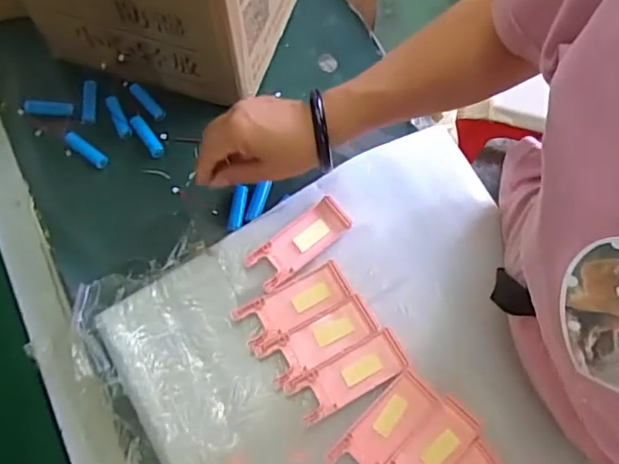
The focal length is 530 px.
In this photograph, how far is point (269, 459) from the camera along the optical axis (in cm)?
42.7

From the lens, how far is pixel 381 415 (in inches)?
17.45

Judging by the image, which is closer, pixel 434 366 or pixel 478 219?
pixel 434 366

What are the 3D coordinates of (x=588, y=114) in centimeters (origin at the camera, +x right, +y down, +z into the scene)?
(10.9, -4.6, 20.8)

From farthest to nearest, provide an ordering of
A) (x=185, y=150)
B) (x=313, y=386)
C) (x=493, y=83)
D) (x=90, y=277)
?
(x=185, y=150) → (x=90, y=277) → (x=313, y=386) → (x=493, y=83)

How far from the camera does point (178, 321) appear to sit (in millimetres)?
462

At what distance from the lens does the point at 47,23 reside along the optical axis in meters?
0.531

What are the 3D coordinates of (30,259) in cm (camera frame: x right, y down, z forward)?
(-25.8, 2.5, 49.4)

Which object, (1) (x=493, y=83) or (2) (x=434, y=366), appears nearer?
(1) (x=493, y=83)

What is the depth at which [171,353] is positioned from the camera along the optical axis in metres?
0.452

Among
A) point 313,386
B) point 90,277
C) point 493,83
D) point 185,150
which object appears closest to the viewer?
point 493,83

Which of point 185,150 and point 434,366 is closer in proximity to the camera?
point 434,366

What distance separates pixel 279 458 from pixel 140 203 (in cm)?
27.5

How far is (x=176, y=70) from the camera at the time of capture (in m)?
0.528

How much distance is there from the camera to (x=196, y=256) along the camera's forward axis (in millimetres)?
483

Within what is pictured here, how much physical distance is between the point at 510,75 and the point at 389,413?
284mm

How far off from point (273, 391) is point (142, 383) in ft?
0.360

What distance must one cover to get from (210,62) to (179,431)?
0.335 metres

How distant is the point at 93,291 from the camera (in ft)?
1.560

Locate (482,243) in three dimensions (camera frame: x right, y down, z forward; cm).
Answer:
(16.8, 1.2, 51.7)

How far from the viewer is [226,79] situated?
529mm

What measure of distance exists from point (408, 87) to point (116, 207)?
0.997 ft

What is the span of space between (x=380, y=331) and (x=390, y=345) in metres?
0.015
